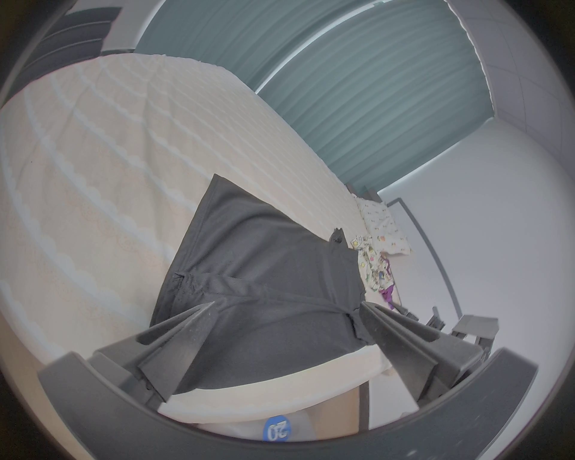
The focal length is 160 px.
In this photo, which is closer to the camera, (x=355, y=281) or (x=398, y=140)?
(x=355, y=281)

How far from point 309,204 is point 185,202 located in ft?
1.324

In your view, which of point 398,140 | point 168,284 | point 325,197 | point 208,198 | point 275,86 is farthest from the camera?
point 398,140

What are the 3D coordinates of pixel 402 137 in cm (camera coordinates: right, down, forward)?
(125.4, -101.1, 128.4)

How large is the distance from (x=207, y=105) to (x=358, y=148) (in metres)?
1.601

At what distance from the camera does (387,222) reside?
1.348 m

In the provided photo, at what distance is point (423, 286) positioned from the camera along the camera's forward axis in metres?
0.939

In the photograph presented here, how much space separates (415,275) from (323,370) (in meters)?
1.300

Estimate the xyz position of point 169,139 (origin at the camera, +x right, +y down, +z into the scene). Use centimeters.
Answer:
(-21.2, -16.3, 21.2)

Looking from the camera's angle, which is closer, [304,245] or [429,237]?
[304,245]

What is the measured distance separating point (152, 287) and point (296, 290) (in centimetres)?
21.7

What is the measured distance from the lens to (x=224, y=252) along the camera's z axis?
0.199m

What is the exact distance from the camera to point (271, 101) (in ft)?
3.908

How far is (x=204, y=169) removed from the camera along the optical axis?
251 mm

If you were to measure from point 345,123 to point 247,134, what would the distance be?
1332 mm

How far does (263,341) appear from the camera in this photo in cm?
17.2

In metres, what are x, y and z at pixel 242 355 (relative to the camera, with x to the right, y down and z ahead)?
(-0.051, 0.143, 0.144)

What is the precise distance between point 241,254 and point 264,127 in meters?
0.626

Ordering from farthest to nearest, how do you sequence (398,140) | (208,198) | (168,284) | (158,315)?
(398,140) → (208,198) → (168,284) → (158,315)

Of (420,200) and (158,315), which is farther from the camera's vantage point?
(420,200)

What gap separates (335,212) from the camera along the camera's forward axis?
29.18 inches

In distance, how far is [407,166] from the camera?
1.526 metres

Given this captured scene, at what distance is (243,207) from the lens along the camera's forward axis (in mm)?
264
